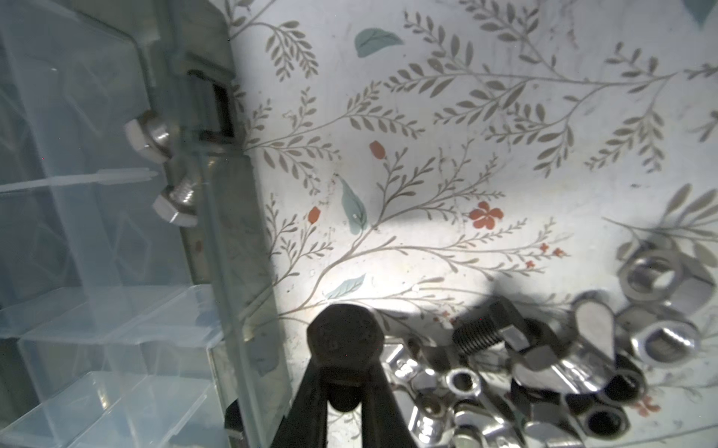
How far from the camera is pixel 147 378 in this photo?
0.456 ft

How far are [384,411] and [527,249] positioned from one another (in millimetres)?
108

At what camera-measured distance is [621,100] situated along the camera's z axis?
0.108 meters

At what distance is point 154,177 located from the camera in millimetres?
152

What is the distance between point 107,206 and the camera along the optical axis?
0.125 meters

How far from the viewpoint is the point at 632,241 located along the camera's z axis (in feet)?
0.387

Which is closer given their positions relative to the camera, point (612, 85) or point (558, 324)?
point (612, 85)

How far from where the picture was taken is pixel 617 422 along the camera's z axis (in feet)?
0.419

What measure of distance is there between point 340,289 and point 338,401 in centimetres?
7.8

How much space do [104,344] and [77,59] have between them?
0.418ft

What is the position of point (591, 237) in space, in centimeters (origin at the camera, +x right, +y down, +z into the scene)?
(11.8, 0.8, 12.1)

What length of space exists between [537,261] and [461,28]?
0.369 ft

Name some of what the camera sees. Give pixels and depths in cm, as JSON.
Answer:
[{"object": "black screw", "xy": [344, 339], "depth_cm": 7.9}]

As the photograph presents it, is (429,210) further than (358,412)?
No

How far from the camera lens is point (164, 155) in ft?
0.461

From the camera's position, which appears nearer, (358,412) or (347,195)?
(347,195)

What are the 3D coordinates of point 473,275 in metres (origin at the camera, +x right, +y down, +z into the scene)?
(0.069, 0.029, 0.137)

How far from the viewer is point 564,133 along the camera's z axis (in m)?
0.115
